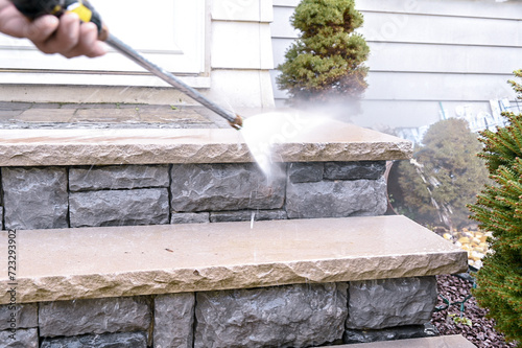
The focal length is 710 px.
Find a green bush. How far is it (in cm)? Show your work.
Location: (442, 176)
Edge pixels: (425, 224), (461, 120)
Apparent size = √((461 - 425)² + (224 - 120)²) = 110 px
Real size ≈ 40.6 cm
Depth = focal length · real size / apparent size = 710 · 40.6 / 110 = 262.1 cm
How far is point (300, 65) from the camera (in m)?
2.598
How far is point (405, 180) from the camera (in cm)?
264.6
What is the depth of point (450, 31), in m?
3.111
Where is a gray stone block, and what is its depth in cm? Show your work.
Location: (224, 188)
Edge pixels: (171, 186), (284, 190)
Apparent size = √((284 - 171)² + (190 - 186)²) = 113 px
Real size ≈ 27.5 cm
Depth = focal length · real size / apparent size = 710 · 27.5 / 113 = 172.8 cm
